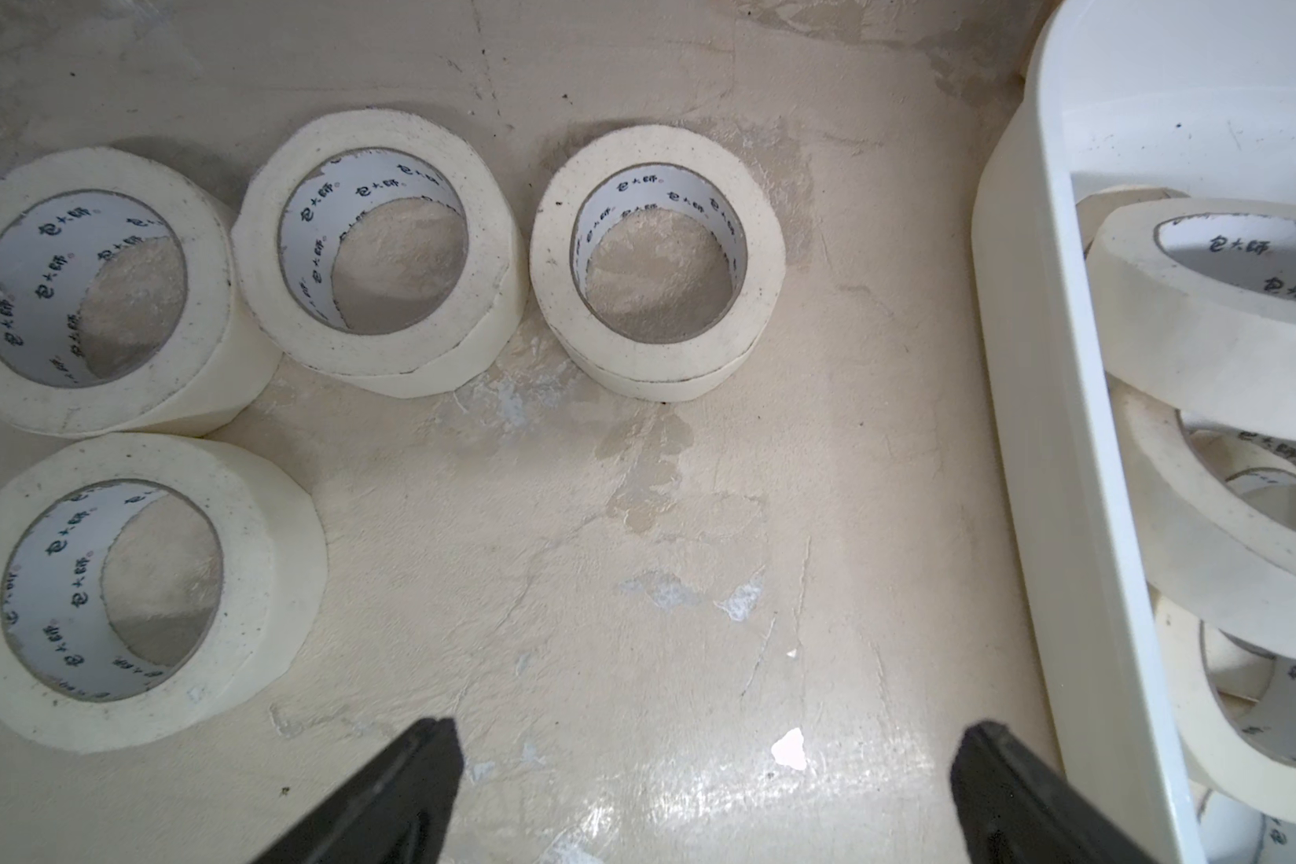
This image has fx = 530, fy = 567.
- To keep the art tape roll at [355, 161] in view, which half of the photo should you cover, the left or right?
- Right.
- If the art tape roll at [355, 161] were pushed straight away from the masking tape roll at [649, 168], which way would it move from the camera's view, right or left?
- Left.
- If the cream-coloured masking-tape roll at [172, 387] were in the middle of the frame, which direction, left or right, would the camera turn to put the masking tape roll at [649, 168] there instead?
- Right.
